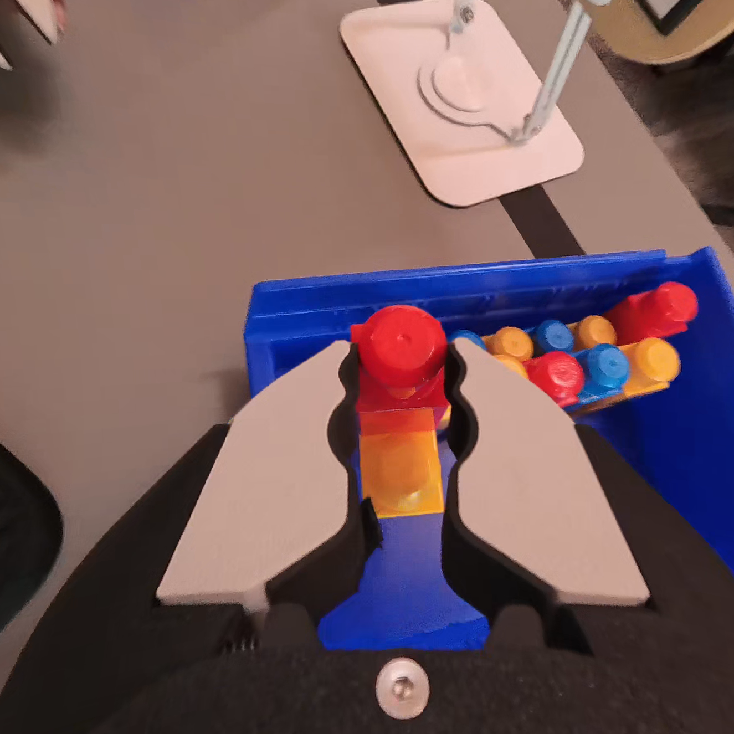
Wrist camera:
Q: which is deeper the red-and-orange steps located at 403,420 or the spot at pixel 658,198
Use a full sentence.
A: Seen from the camera, of the red-and-orange steps located at 403,420 and the spot at pixel 658,198 the further one is the spot at pixel 658,198.
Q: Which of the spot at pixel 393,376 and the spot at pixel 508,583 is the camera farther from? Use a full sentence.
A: As for the spot at pixel 393,376 and the spot at pixel 508,583, the farther away is the spot at pixel 393,376.
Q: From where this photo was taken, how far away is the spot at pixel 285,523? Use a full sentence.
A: The distance from the camera to the spot at pixel 285,523 is 0.074 m.
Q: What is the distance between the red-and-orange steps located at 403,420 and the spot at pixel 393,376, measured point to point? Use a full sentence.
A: Measured in 3D, the distance from the red-and-orange steps located at 403,420 to the spot at pixel 393,376 is 0.031 m.
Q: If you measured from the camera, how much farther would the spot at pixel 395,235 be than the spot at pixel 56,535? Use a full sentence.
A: Measured from the camera, the spot at pixel 395,235 sits behind the spot at pixel 56,535 by 0.091 m.
